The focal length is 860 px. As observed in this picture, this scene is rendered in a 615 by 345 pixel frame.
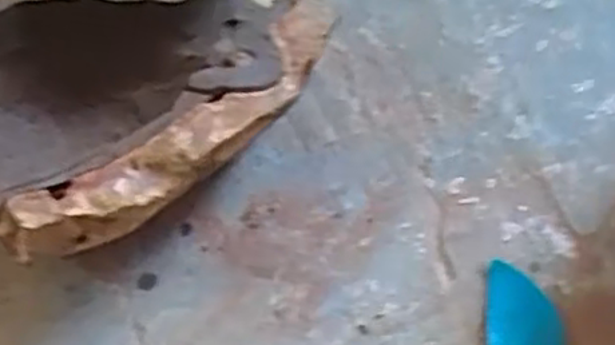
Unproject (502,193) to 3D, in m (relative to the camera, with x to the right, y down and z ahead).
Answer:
(0.117, 0.013, 0.512)

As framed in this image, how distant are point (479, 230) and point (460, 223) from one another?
0.040ft

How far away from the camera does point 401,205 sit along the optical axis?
20.52 inches

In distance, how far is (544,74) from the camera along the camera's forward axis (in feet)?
1.831

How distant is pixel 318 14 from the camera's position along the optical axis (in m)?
0.550

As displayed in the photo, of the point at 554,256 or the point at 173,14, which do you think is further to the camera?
the point at 173,14

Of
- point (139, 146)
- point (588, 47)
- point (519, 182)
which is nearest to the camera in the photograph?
point (139, 146)

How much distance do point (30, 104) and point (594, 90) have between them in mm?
352

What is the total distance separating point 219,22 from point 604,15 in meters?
0.262

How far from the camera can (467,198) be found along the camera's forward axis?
51.7cm

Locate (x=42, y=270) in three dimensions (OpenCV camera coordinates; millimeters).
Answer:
(-155, 58, 528)

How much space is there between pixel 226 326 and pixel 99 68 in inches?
7.28

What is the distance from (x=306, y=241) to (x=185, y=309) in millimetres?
79

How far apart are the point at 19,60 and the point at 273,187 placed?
170 mm

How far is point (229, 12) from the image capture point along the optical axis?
56.1 cm

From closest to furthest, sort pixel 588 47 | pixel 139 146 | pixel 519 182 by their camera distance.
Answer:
pixel 139 146 → pixel 519 182 → pixel 588 47

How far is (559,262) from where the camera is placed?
1.575 ft

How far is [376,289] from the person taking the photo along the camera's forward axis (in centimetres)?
49.0

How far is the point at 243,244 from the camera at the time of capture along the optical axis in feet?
1.715

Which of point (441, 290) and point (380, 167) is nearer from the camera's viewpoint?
point (441, 290)

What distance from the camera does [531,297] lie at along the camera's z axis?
0.473 m

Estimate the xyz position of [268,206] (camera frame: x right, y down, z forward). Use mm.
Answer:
(-23, 21, 533)

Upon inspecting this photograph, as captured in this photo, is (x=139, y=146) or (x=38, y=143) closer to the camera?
(x=139, y=146)
